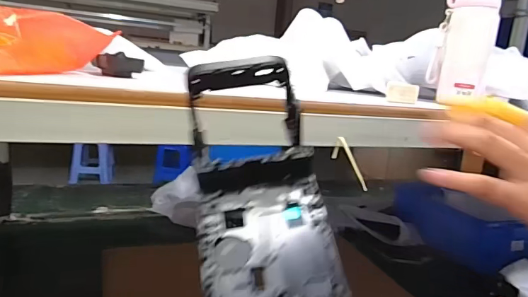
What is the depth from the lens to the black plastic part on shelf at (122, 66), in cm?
55.4
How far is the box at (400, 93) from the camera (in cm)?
62.5
